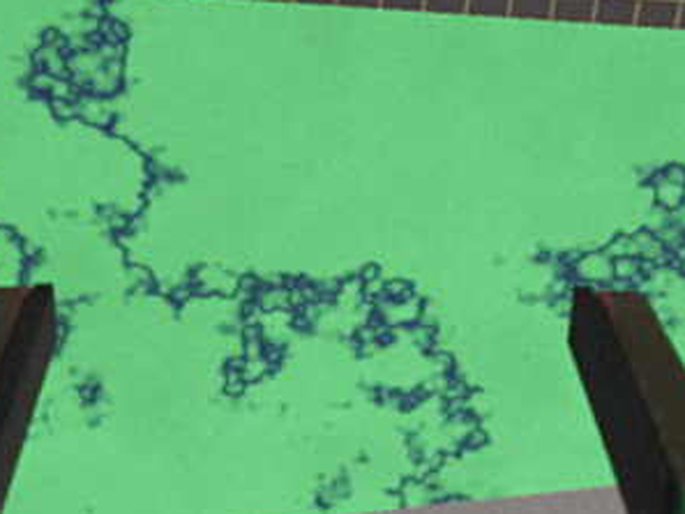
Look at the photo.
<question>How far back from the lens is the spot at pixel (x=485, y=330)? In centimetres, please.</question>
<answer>48.5</answer>
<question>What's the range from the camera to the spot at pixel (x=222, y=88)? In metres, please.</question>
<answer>0.430</answer>
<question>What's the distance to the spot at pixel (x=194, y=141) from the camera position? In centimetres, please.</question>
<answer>43.9</answer>
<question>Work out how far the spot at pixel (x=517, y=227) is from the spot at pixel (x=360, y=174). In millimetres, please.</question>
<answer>64</answer>
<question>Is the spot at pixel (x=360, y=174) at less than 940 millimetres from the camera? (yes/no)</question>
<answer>yes</answer>
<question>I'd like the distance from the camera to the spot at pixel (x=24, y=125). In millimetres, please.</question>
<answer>431</answer>
